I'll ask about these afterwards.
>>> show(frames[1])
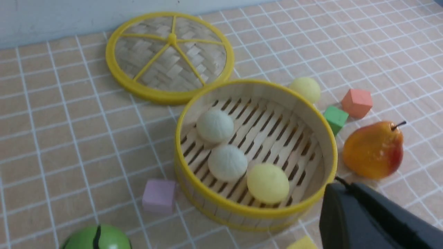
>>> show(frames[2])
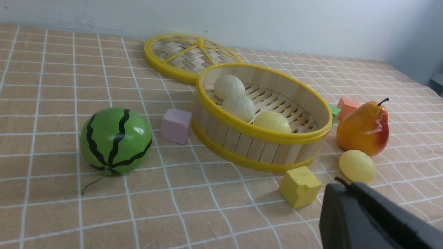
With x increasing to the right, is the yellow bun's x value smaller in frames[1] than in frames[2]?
yes
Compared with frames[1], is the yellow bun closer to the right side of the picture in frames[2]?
yes
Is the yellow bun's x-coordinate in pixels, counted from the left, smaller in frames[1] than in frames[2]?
yes
